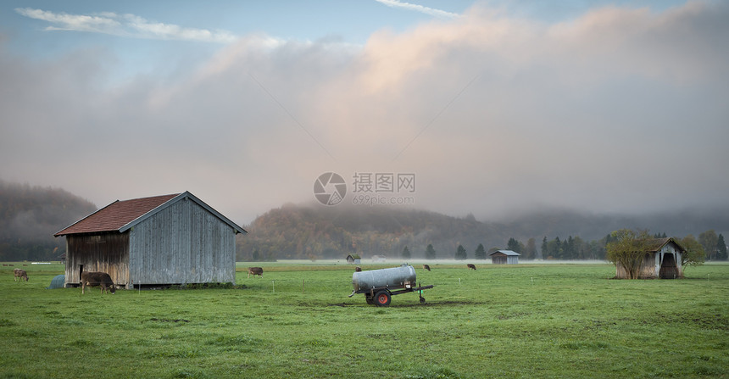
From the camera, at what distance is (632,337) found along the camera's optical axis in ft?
71.2

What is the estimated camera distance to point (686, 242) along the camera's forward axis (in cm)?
7044

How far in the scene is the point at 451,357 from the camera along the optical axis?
17641 millimetres

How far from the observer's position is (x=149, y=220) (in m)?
48.8

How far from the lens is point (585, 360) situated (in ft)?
57.1

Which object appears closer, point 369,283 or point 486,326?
point 486,326

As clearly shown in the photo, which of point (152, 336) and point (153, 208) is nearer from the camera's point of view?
point (152, 336)

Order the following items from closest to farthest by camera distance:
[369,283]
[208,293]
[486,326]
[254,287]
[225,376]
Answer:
[225,376]
[486,326]
[369,283]
[208,293]
[254,287]

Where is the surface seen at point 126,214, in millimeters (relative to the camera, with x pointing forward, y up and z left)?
(51562, -2311, 21607)

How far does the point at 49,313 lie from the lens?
28.7m

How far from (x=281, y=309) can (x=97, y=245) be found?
27.4 metres

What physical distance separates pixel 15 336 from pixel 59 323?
3980 mm

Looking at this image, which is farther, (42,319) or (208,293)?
(208,293)

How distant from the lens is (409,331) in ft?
75.8

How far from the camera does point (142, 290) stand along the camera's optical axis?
47531 millimetres

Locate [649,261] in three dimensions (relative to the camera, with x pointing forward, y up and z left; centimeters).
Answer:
(6575, -835, -3305)

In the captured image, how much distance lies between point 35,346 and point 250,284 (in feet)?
133

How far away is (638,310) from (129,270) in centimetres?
3804

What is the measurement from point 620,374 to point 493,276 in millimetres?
62509

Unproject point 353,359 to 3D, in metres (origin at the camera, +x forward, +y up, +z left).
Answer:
(17.36, -5.19, 0.32)

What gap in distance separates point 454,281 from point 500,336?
143ft

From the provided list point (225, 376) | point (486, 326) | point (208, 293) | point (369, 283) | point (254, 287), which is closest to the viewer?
point (225, 376)

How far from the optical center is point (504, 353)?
1831 cm
